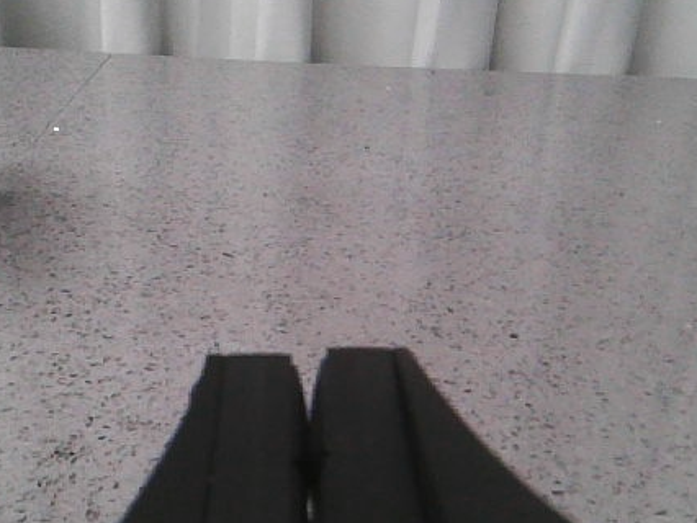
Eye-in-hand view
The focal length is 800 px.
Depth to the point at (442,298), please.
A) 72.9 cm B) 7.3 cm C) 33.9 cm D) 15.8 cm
C
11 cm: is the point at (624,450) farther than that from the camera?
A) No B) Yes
B
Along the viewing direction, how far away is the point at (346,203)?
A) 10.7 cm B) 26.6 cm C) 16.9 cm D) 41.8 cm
D
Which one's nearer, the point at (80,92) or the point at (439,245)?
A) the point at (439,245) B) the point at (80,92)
A
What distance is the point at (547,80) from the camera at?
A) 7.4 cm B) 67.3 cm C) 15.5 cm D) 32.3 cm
B
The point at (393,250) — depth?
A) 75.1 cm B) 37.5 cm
B
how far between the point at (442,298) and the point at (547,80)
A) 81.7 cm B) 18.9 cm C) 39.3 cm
C
